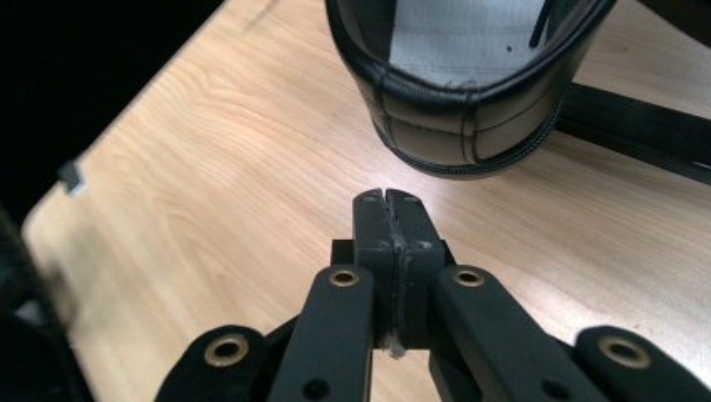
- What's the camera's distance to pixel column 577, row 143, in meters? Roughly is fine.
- The camera is separated from pixel column 577, row 143 by 0.22 meters.
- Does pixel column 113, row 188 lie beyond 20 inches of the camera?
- no
